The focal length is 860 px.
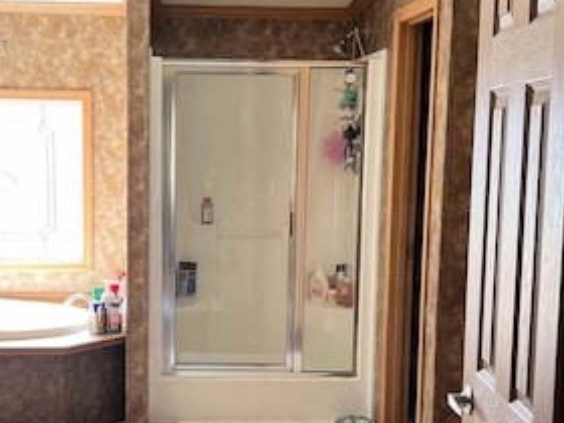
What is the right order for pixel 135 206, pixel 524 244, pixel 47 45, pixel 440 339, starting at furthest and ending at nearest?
pixel 47 45 > pixel 135 206 > pixel 440 339 > pixel 524 244

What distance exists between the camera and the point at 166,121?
14.8ft

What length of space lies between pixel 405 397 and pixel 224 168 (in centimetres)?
160

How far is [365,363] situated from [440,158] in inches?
59.4

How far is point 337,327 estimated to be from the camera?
4.89 metres

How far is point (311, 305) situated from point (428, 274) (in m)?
1.23

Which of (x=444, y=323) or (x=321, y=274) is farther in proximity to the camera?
(x=321, y=274)

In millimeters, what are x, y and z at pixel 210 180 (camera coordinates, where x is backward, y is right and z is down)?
(-4853, -407, -174)

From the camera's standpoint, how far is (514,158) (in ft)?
5.64

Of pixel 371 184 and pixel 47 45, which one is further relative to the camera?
pixel 47 45

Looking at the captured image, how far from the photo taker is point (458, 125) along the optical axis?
362cm

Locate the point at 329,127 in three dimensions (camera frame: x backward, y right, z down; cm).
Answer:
(-491, 26, -46)

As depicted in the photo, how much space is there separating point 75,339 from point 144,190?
869mm

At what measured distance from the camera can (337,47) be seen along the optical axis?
219 inches

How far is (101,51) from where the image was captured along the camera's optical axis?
589cm

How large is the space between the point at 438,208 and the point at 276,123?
1.45 m

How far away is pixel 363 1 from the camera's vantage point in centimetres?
519

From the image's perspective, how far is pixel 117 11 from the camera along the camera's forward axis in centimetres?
588

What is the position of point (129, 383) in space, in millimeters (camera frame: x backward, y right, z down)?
(-4503, -812, 920)

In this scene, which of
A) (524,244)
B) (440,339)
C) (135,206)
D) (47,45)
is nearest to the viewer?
(524,244)

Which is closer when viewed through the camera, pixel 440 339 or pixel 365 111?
pixel 440 339

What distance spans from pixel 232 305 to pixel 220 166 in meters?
0.80

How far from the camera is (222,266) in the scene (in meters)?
4.92
